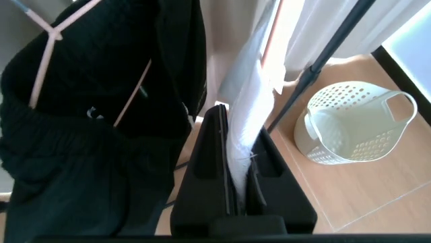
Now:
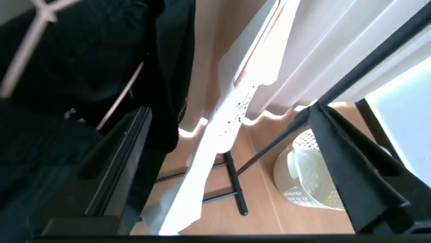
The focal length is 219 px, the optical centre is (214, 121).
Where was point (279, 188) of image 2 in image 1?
[302, 151]
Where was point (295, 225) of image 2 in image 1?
[324, 183]
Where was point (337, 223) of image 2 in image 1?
[366, 175]
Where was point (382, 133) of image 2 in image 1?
[406, 79]
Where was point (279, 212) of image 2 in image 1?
[305, 174]
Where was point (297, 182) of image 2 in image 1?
[318, 142]
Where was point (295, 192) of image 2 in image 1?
[318, 152]
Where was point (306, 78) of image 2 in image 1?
[312, 37]
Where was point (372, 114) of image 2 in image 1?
[392, 60]
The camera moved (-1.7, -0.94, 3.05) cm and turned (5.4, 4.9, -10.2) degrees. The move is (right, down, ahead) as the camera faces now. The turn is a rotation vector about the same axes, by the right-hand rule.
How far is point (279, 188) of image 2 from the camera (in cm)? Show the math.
Match in image 1: (302, 151)
Lens distortion: small
Without the rotation = (302, 151) rotated by (-5.4, -4.9, 10.2) degrees = (274, 185)
Shift in x = 274 - 279 = -5 px, too small to triangulate
Estimated depth ≈ 117.2 cm
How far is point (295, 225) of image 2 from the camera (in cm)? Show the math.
Match in image 1: (324, 183)
Lens distortion: small
Without the rotation = (324, 183) rotated by (-5.4, -4.9, 10.2) degrees = (291, 220)
Shift in y = 220 - 225 = -5 px, too small to triangulate
Estimated depth ≈ 115.0 cm
